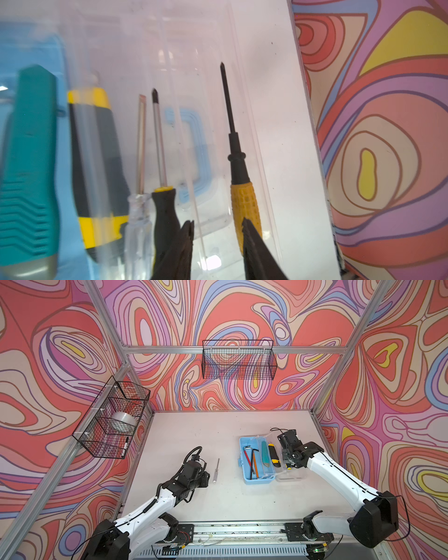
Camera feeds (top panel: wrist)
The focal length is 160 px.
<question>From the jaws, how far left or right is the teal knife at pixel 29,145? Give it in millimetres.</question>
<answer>left 144</answer>
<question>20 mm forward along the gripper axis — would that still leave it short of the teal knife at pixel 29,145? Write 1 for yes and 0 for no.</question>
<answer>1</answer>
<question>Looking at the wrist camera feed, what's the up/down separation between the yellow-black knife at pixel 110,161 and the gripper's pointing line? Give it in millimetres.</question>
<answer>up 10</answer>
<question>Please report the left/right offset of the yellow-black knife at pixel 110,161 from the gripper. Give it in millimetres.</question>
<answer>left 89</answer>
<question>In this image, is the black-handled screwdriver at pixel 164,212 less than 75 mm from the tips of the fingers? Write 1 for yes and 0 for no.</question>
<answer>1</answer>
